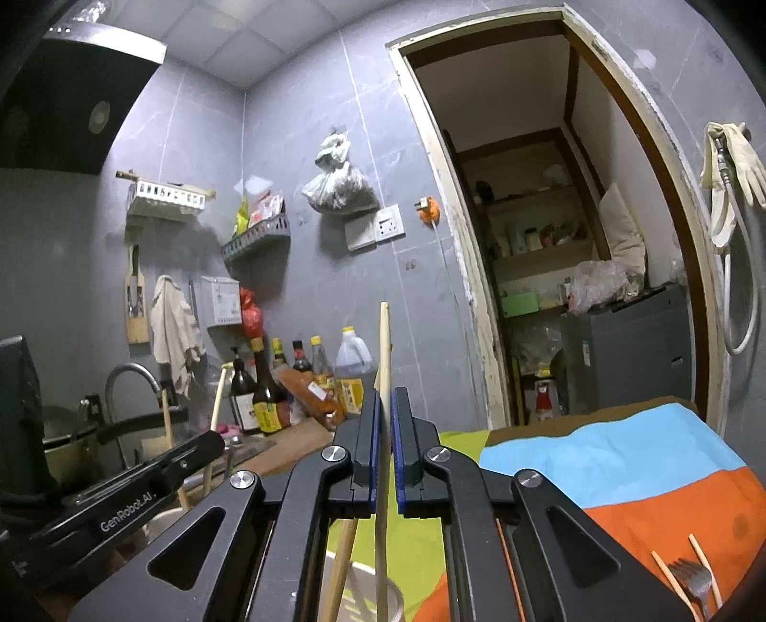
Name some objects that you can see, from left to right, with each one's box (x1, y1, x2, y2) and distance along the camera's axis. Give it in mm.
wooden cutting board: [124, 244, 150, 344]; 599 mm
white plastic basket: [127, 178, 206, 221]; 563 mm
beige cloth: [150, 275, 205, 396]; 678 mm
dark glass bottle: [230, 347, 260, 433]; 767 mm
red plastic bag: [239, 287, 263, 339]; 903 mm
dark glass bottle: [251, 338, 290, 435]; 708 mm
dark glass bottle: [293, 340, 313, 372]; 853 mm
white plastic bag: [302, 131, 379, 215]; 724 mm
clear plastic jug: [335, 326, 376, 414]; 743 mm
white plastic bag: [568, 260, 629, 315]; 956 mm

